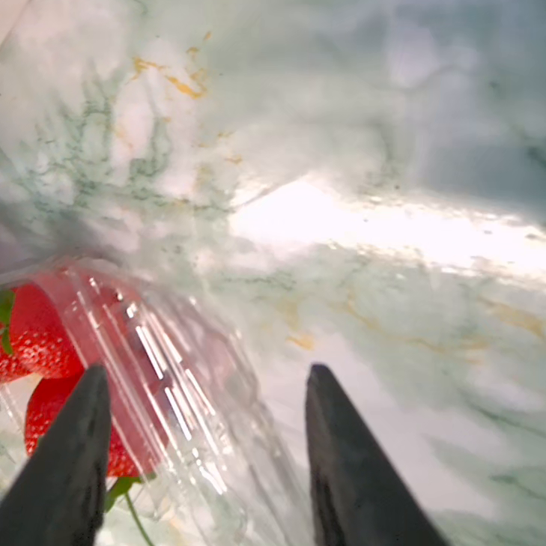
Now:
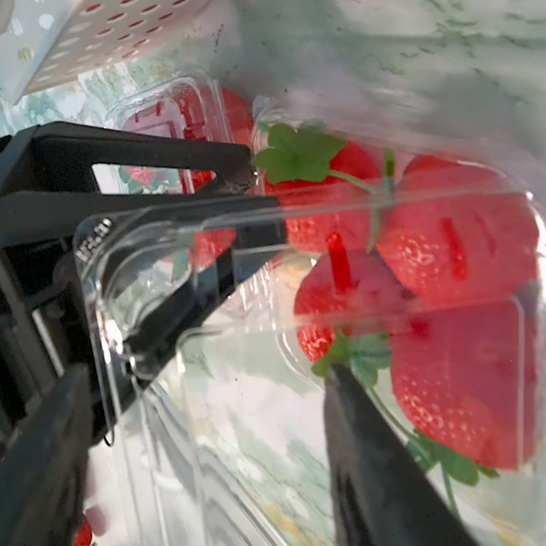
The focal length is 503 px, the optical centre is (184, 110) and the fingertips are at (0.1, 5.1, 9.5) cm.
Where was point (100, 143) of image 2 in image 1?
out of view
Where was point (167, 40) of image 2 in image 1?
out of view
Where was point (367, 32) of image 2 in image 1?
[8, 204]
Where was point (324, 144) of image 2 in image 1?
out of view
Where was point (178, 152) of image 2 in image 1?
out of view
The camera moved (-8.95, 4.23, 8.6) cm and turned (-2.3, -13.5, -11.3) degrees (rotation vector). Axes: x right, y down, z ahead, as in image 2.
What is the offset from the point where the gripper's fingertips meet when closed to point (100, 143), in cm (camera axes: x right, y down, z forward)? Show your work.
Match in image 1: out of view, so can't triangulate
Estimated depth ≈ 18.2 cm
Right of the camera = (x - centre x) × depth / focal length = (100 - 184) × 18.2 / 503 = -3.0 cm
Down from the camera = (y - centre y) × depth / focal length = (143 - 110) × 18.2 / 503 = 1.2 cm
From the fingertips = (right, down, depth) - fingertips = (-3.0, 1.2, 18.2) - (0.1, 5.1, 9.5) = (-3.1, -3.9, 8.7) cm
Between the fingers? no
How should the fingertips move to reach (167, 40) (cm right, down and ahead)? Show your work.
Match in image 1: out of view, so can't triangulate
Estimated depth ≈ 24.9 cm
Right of the camera ≈ -0.9 cm
Down from the camera ≈ -3.2 cm
From the fingertips = (right, down, depth) - fingertips = (-0.9, -3.2, 24.9) - (0.1, 5.1, 9.5) = (-1.0, -8.3, 15.4) cm
Between the fingers? no
